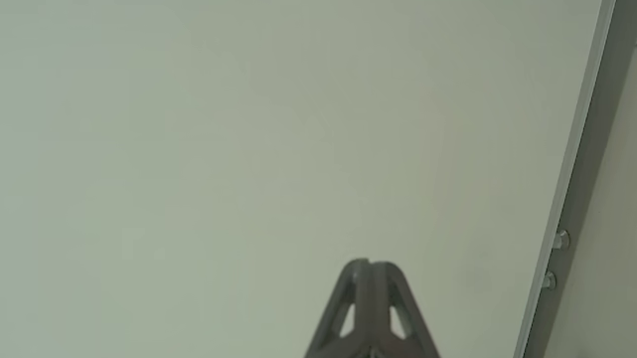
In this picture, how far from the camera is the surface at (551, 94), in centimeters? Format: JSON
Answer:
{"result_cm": 74.0}
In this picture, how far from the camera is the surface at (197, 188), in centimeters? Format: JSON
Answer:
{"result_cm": 75.5}
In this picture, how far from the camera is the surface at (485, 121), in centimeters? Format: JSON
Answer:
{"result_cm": 75.2}
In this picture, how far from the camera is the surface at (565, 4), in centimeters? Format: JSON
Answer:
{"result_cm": 69.3}
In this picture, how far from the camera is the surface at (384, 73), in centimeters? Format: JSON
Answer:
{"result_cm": 72.2}
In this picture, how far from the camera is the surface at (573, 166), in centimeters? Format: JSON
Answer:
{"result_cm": 85.6}
